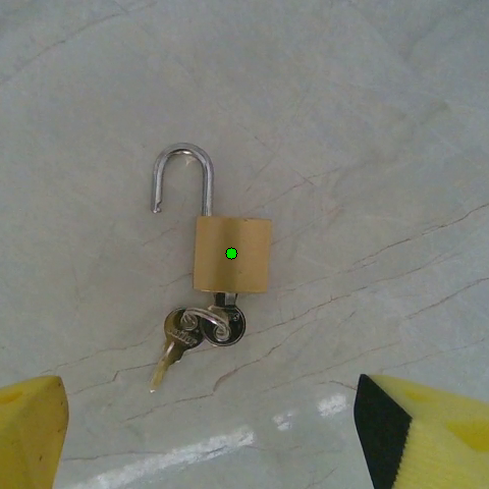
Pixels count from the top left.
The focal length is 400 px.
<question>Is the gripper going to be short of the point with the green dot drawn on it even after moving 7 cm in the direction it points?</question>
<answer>no</answer>
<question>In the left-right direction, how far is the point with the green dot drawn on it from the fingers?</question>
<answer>right 0.7 cm</answer>
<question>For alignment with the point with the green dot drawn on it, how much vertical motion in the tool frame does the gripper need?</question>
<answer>up 1.3 cm</answer>
